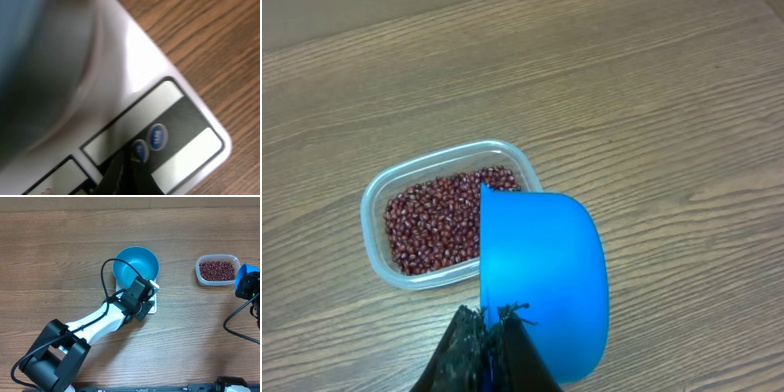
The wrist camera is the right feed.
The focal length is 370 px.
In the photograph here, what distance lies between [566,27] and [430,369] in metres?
0.519

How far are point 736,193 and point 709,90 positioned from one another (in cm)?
13.9

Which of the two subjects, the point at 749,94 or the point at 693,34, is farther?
the point at 693,34

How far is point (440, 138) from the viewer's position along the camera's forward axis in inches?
16.84

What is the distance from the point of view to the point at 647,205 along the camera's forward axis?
402mm

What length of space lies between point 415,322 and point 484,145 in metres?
0.182

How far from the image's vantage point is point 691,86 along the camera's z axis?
470 mm

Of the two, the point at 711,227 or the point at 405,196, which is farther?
the point at 711,227

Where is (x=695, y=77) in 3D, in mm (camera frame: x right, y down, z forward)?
(217, -150, 476)

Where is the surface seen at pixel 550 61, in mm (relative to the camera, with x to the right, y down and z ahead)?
(35, -176, 480)

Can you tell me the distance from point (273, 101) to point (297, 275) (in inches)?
9.24

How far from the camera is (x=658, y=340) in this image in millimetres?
348

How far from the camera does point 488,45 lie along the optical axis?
1.601ft

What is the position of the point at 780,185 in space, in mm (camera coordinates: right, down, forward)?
(280, -12, 418)

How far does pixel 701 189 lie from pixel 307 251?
0.428 metres

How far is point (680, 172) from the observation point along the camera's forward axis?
0.420 metres

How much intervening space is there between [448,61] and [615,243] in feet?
1.023

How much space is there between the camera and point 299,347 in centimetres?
33.1

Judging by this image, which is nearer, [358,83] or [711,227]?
[711,227]

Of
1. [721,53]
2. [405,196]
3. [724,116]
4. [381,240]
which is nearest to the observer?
[381,240]

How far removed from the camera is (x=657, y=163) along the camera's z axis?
0.424m

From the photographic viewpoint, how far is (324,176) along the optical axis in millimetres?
402

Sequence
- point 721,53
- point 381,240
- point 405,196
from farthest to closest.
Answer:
point 721,53, point 405,196, point 381,240
